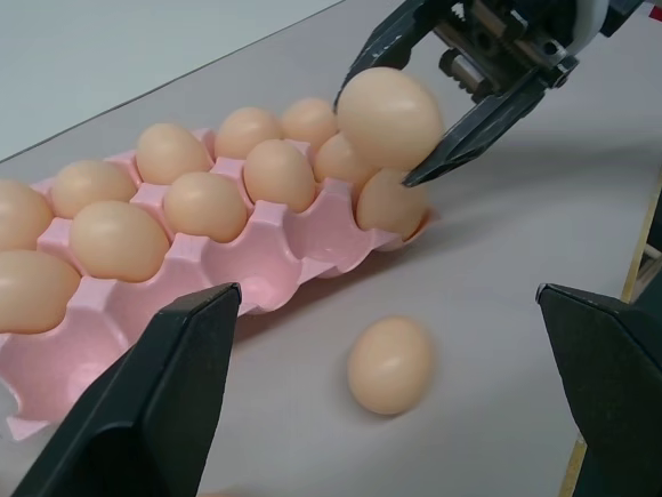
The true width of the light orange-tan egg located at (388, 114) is 4.5 cm.
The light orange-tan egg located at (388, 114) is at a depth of 18.1 cm.
